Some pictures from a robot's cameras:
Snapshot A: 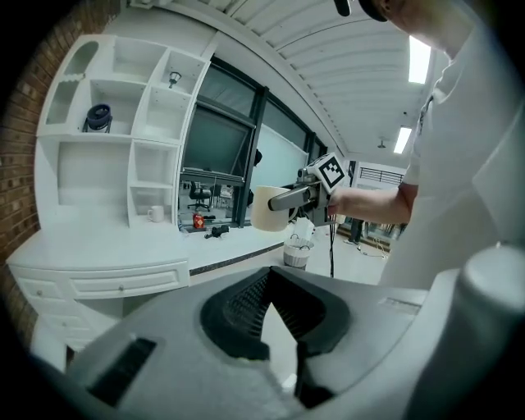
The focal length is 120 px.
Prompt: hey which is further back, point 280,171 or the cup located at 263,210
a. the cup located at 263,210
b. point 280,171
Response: b.

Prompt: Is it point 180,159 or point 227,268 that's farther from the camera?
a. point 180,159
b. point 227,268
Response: b.

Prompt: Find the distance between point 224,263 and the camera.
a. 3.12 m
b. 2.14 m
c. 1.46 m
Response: c.

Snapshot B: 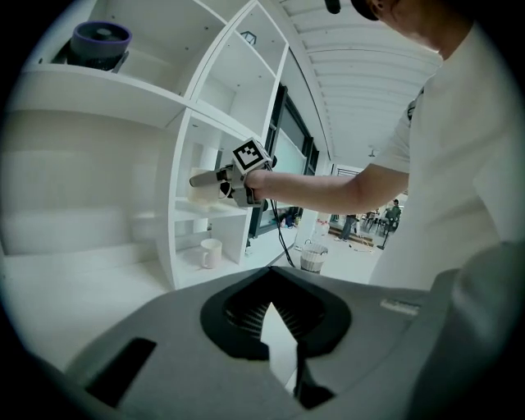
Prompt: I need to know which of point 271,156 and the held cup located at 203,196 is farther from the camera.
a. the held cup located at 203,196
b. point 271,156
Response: b.

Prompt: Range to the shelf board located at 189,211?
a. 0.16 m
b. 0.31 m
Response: b.

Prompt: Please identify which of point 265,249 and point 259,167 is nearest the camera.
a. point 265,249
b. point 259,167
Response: b.

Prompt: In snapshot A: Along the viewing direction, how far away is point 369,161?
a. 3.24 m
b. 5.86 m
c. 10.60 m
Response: a.

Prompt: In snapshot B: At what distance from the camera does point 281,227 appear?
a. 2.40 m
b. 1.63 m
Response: a.

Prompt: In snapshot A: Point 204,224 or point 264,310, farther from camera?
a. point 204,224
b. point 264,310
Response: a.

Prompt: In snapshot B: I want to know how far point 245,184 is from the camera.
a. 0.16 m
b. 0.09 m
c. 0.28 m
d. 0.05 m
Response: c.

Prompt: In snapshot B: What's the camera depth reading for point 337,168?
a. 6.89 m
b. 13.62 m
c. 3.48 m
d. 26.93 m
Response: a.

